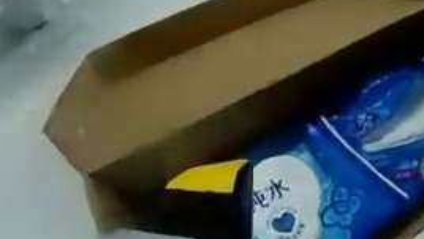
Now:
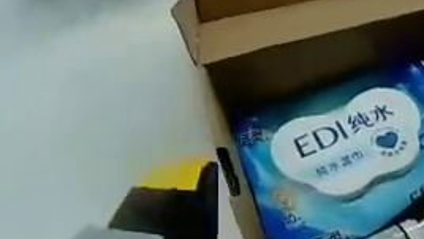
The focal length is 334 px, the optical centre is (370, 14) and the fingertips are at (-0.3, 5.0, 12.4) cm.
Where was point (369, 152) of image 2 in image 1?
[266, 238]
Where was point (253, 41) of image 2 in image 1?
[142, 132]
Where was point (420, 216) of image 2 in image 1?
out of view
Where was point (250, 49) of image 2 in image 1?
[134, 148]
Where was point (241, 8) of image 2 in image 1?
[144, 63]
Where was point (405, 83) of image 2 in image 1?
[304, 147]
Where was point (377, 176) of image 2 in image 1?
out of view
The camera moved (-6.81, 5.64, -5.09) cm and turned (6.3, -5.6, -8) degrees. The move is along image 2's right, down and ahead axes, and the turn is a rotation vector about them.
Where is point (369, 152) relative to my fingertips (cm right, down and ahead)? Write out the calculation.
In image 1: (266, 238)
Lens distortion: too large to triangulate
Depth ~ 20.9 cm
Right of the camera ~ 0.0 cm
Down from the camera ~ 9.2 cm
From the fingertips = (right, down, depth) - fingertips = (0.0, 9.2, 20.9) - (-0.3, 5.0, 12.4) = (0.3, 4.2, 8.5) cm
Between the fingers? no
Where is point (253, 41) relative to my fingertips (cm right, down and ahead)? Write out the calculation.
In image 1: (142, 132)
Lens distortion: too large to triangulate
Depth ~ 22.4 cm
Right of the camera ~ -8.2 cm
Down from the camera ~ 1.9 cm
From the fingertips = (right, down, depth) - fingertips = (-8.2, 1.9, 22.4) - (-0.3, 5.0, 12.4) = (-7.9, -3.1, 10.0) cm
Between the fingers? no
